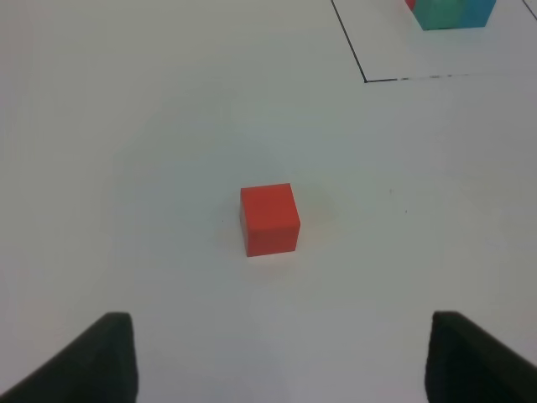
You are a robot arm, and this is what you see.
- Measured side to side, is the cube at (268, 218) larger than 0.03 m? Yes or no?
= Yes
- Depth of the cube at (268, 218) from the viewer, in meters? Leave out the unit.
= 0.376
